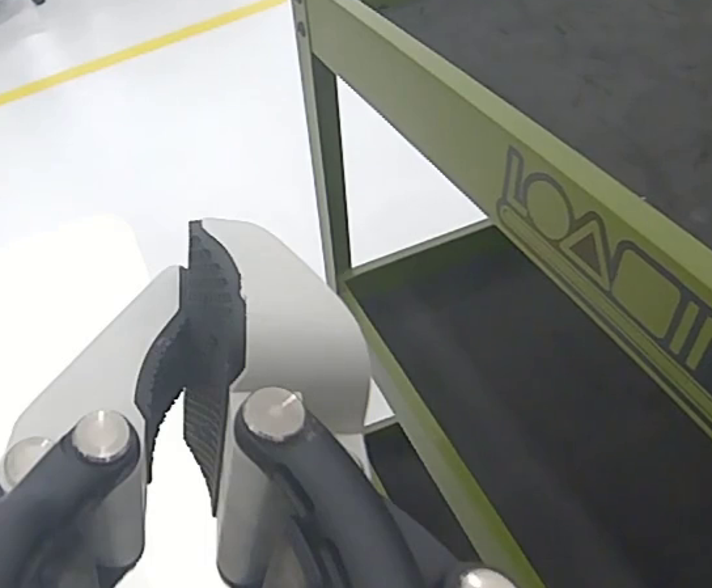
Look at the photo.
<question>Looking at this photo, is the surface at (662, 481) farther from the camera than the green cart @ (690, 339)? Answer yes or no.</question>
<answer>Yes</answer>
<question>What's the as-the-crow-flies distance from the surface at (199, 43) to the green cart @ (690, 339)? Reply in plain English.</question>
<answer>That's roughly 78.0 in.</answer>
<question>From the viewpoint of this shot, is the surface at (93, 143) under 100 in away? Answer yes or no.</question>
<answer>Yes</answer>
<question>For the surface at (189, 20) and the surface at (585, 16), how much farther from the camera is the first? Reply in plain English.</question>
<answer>Around 63.5 in, I think.</answer>
